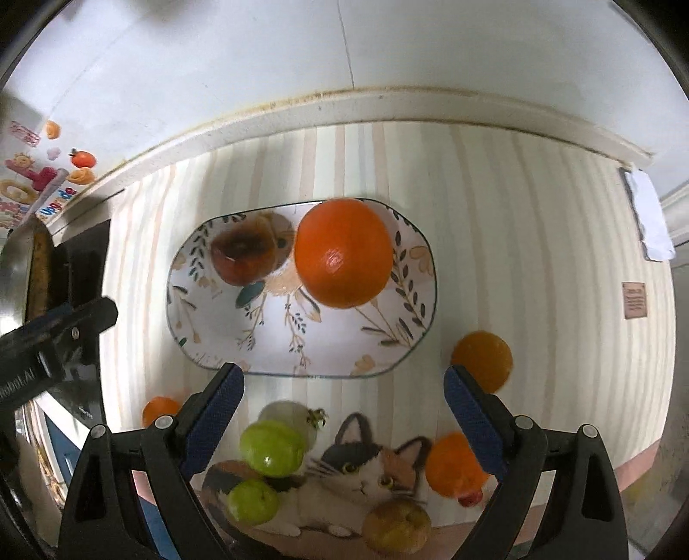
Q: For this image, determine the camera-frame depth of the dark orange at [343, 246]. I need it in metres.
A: Its depth is about 0.174 m.
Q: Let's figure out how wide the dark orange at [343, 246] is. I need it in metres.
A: Looks like 0.071 m.
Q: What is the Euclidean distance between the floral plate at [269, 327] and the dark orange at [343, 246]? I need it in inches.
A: It comes to 4.7 in.
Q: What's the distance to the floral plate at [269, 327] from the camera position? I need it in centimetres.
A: 24.7 cm.
